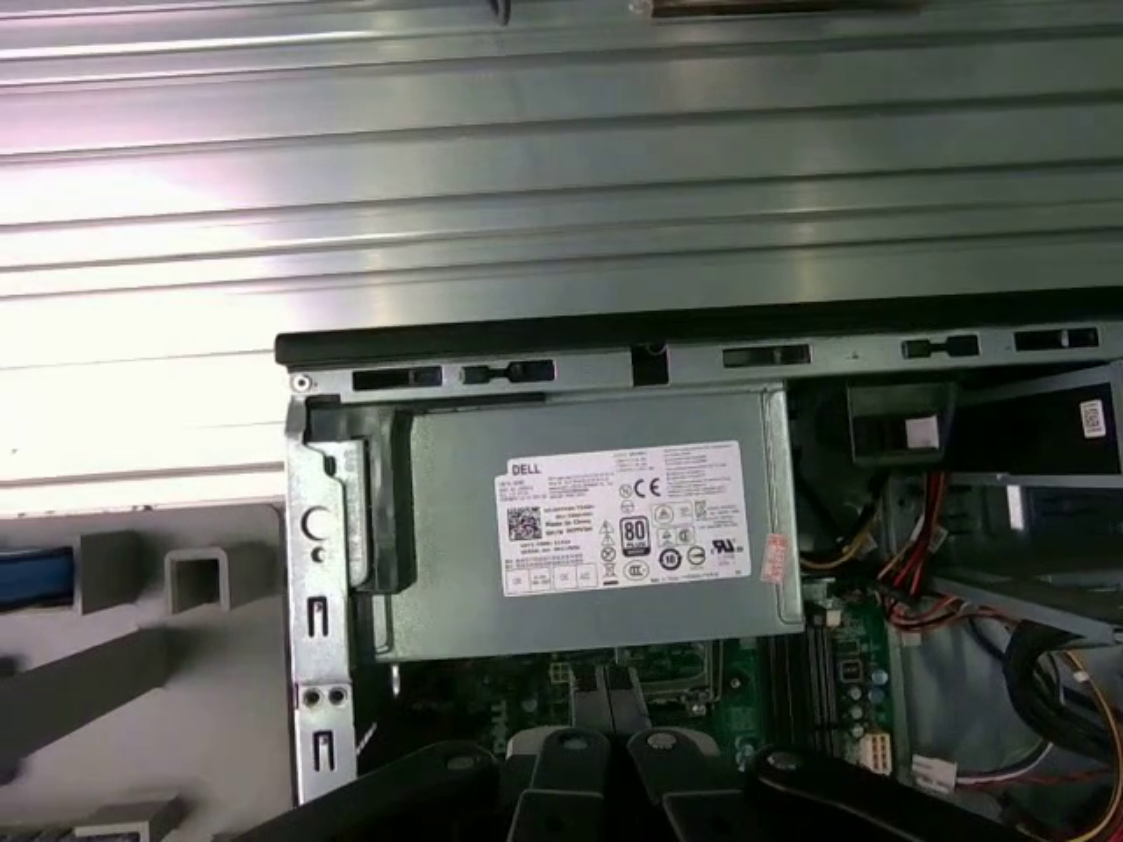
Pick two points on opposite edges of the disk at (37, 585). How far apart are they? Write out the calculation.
True size ≈ 2.6 cm
Edges: (35, 549), (39, 606)
Apparent size = √((39 - 35)² + (606 - 549)²) = 57 px
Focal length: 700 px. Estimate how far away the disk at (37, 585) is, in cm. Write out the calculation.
Depth = focal length × true size / apparent size = 700 × 2.6 / 57 = 31.9 cm
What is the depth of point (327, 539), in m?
0.199
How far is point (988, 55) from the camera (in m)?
0.395
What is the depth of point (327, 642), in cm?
19.7
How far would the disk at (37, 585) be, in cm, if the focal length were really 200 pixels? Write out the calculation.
Depth = focal length × true size / apparent size = 200 × 2.6 / 57 = 9.1 cm
